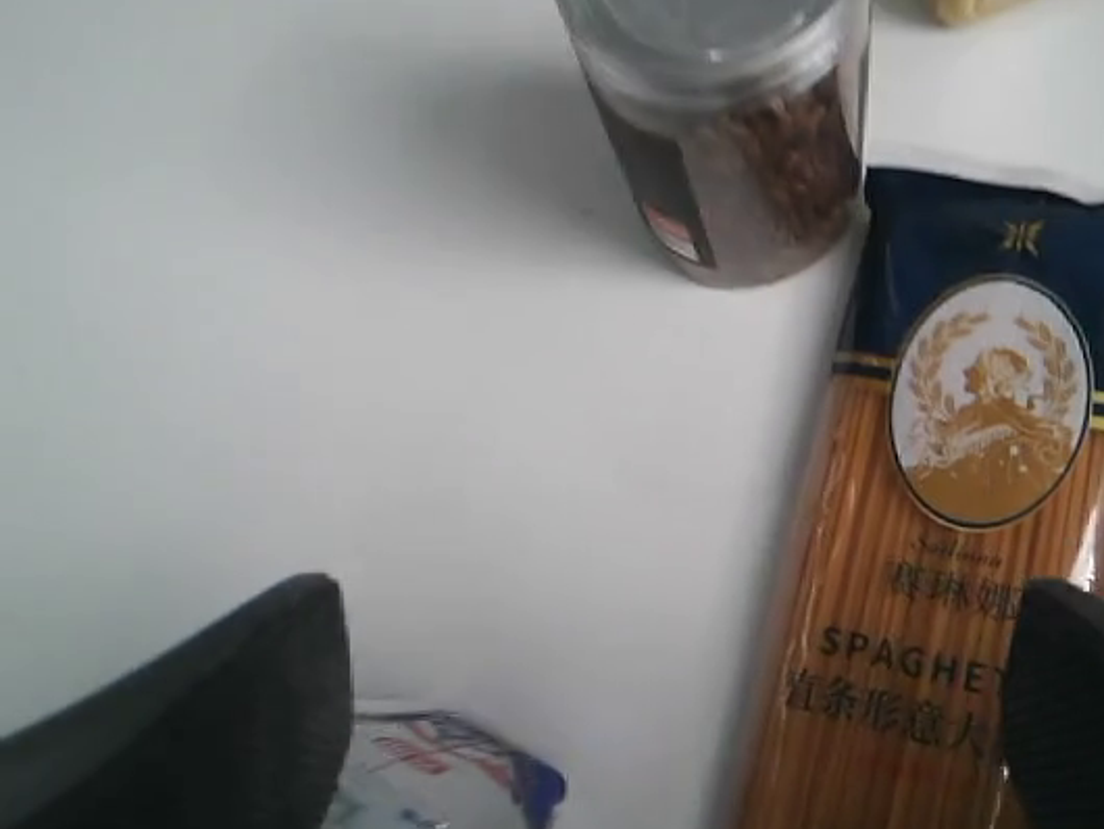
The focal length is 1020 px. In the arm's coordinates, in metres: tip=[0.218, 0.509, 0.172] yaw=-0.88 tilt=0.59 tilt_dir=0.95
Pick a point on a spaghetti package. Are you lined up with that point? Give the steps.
Spaghetti package: pixel (950, 584)
Where the gripper would land: (759, 670)
Error right in the image ≈ 0.050 m
Error up in the image ≈ 0.024 m
Image right, in the arm's axes = (cos(yaw), sin(yaw)) = (cos(-0.88), sin(-0.88)) = (0.637, -0.771)
Image up, in the arm's axes = (-sin(yaw), cos(yaw)) = (0.771, 0.637)
Move = error right * image right + error up * image up = 0.050 * (0.637, -0.771) + 0.024 * (0.771, 0.637) = (0.050, -0.023) m
Target = tip + move = (0.218, 0.509) + (0.050, -0.023) = (0.268, 0.486) m
Distance to move = sqrt(0.050^2 + (-0.023)^2) = 0.055 m
Lined up (within 0.02 m)? 0.055 >= 0.02, so no
